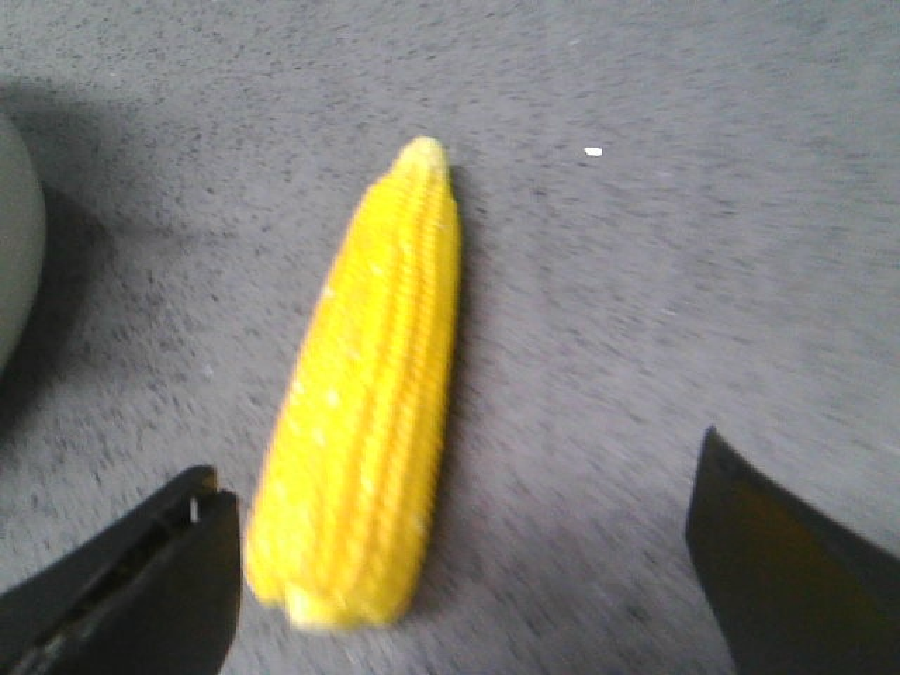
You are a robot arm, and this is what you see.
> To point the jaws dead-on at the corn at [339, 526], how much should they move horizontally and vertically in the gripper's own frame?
Left 0.032m, down 0.048m.
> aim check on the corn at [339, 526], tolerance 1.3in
no
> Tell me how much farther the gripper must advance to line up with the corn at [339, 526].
Approximately 0.060m.
